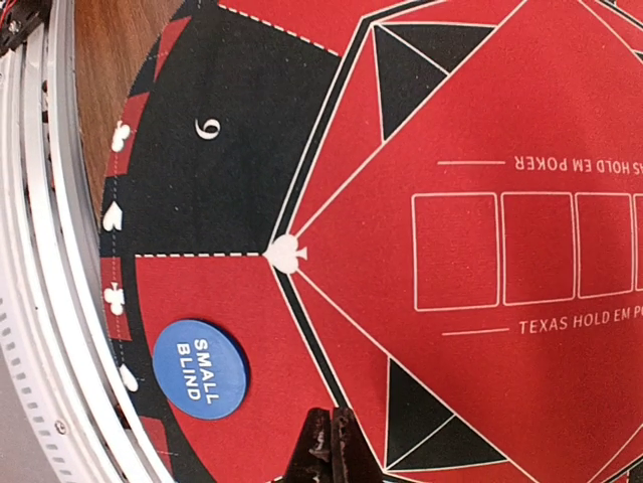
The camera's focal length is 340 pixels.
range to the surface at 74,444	15 cm
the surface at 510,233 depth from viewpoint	12 cm
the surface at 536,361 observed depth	12 cm
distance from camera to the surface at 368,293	13 cm
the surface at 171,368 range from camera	14 cm
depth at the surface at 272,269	14 cm
